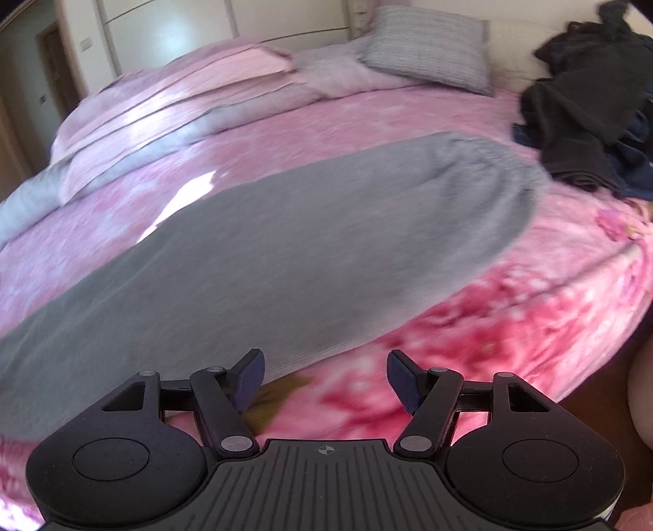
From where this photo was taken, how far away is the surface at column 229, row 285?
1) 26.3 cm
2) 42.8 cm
1
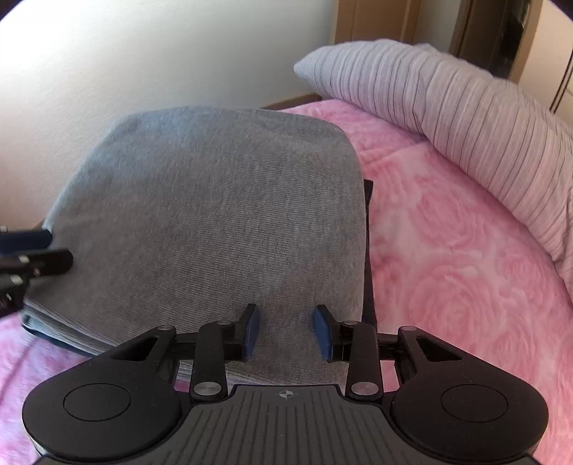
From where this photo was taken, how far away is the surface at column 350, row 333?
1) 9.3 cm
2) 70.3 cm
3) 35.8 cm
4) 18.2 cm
1
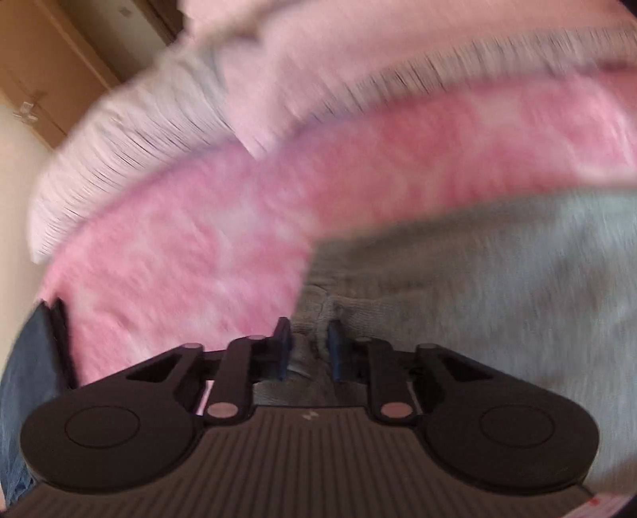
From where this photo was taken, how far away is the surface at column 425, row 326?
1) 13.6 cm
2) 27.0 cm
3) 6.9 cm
1
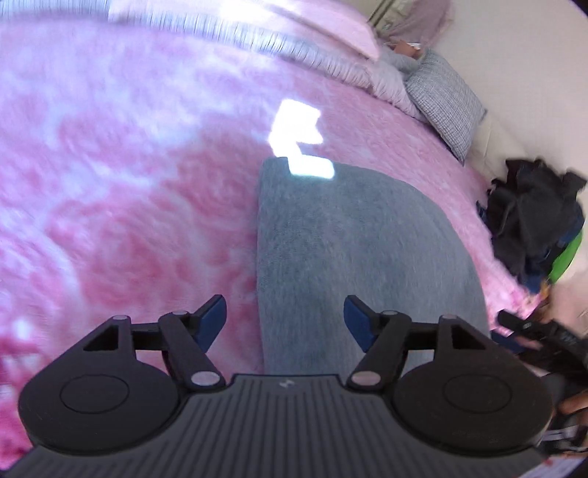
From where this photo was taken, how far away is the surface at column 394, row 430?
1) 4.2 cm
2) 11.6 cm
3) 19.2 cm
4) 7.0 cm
1
